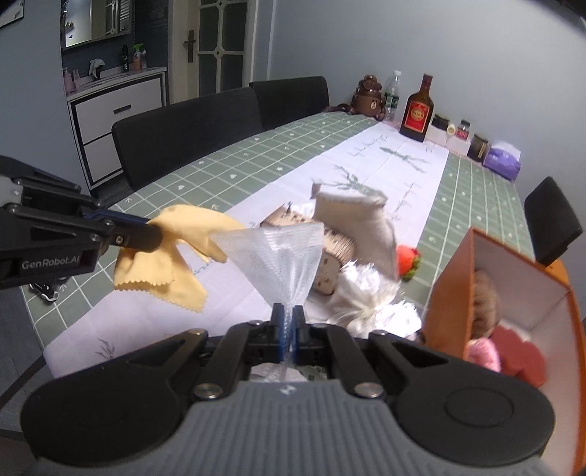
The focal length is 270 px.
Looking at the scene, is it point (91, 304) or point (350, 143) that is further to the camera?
point (350, 143)

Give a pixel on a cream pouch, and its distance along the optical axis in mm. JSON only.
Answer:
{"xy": [360, 219], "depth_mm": 301}

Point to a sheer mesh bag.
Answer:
(279,256)

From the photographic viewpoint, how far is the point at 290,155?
24.86 inches

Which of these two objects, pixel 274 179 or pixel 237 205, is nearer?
pixel 237 205

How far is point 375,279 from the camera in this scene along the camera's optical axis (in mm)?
291

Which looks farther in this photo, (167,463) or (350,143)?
(350,143)

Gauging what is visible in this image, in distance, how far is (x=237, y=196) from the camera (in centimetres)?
48.7

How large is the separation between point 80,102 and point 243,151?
145.7 centimetres

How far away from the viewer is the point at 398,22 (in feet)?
2.448

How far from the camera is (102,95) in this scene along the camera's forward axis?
125.7 centimetres

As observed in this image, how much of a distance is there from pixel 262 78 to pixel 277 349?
1.487 metres

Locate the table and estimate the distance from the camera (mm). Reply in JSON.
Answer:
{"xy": [234, 172], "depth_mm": 549}

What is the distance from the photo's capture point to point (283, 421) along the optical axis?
46 millimetres

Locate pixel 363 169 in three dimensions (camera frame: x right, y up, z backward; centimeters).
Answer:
(17.9, 18.3, -61.8)

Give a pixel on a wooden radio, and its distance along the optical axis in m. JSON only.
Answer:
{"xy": [333, 245], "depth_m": 0.306}

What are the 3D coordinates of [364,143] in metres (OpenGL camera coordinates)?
(0.225, 0.306, -0.749)

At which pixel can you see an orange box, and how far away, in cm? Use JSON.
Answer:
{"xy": [450, 289], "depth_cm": 27.9}

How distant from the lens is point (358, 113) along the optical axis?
3.261ft

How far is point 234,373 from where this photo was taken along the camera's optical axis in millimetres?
63

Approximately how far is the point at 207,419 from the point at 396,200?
56.1cm

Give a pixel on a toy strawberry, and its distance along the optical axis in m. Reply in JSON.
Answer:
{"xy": [407, 256], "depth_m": 0.362}

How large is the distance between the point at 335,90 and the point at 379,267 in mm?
1069
